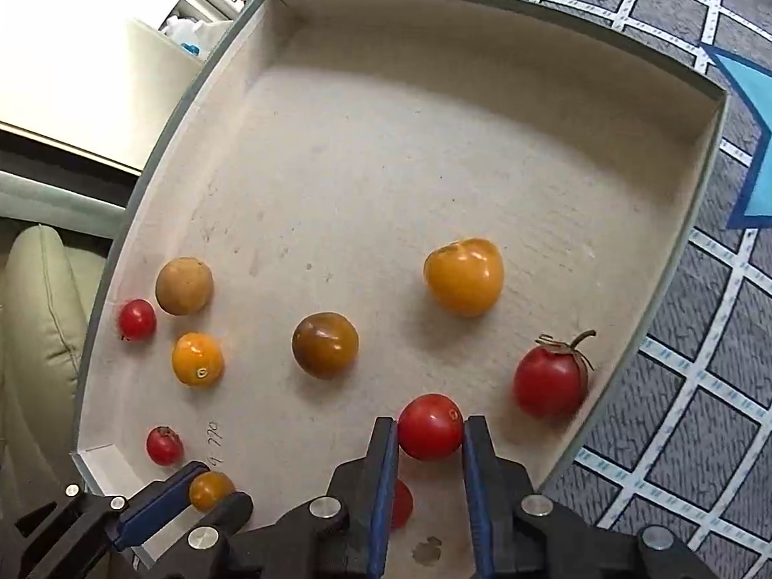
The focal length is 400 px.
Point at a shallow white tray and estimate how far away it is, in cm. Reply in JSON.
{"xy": [363, 126], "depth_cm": 15.1}
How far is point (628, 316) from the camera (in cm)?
12.1
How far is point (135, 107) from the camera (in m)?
0.53
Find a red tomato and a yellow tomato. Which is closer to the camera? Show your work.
Red tomato: pixel (431, 421), depth ≈ 11.6 cm
Yellow tomato: pixel (195, 353), depth ≈ 14.9 cm
Comparison: 11.6 < 14.9
Answer: red tomato
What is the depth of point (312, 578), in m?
0.06
